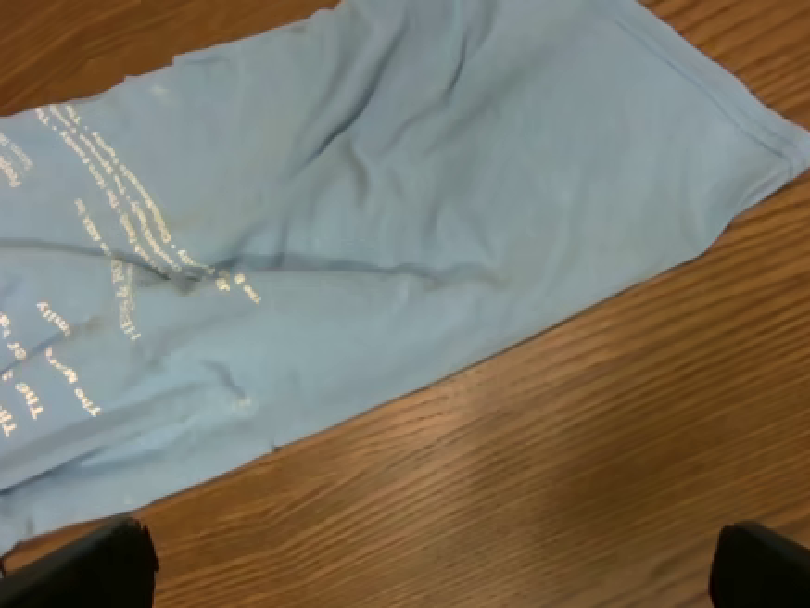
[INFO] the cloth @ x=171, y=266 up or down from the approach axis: down
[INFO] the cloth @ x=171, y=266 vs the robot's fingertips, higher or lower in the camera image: higher
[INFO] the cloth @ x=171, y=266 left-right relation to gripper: left
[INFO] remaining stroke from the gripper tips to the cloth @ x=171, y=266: 23.9 cm
